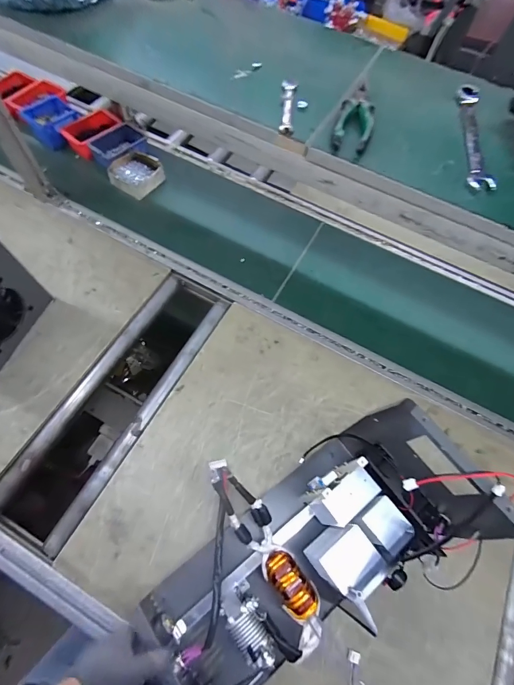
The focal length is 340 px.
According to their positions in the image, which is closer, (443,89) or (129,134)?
(443,89)

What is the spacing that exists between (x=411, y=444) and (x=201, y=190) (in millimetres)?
837

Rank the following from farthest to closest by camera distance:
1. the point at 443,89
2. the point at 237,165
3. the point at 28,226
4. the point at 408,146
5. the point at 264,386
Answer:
the point at 237,165 > the point at 28,226 > the point at 264,386 > the point at 443,89 > the point at 408,146

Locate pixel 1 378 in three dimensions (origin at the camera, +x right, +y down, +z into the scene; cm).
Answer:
(-52.1, 7.3, 69.4)

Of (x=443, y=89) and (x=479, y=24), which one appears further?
(x=479, y=24)

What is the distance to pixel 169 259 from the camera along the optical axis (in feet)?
2.769

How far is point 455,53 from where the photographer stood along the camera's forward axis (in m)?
0.826

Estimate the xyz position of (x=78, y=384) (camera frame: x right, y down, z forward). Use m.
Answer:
(-0.370, 0.086, 0.707)

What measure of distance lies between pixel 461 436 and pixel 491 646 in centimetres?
33.7

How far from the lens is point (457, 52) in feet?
2.697

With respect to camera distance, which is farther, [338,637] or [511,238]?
[338,637]

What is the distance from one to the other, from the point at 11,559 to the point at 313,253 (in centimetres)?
86.0

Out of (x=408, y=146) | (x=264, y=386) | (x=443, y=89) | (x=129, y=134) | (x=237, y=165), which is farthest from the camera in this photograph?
(x=237, y=165)

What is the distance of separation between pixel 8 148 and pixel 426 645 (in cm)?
126.8

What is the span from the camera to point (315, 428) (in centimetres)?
69.0

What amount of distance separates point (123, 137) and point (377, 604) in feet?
4.157

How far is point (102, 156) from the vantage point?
91.8 cm

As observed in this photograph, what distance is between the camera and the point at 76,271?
0.807 meters

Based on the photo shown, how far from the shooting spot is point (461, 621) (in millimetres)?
564

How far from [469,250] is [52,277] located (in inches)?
32.75

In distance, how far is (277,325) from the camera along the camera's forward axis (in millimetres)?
786

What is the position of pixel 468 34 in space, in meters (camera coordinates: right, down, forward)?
(0.493, -0.720, 0.795)

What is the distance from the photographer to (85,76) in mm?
530
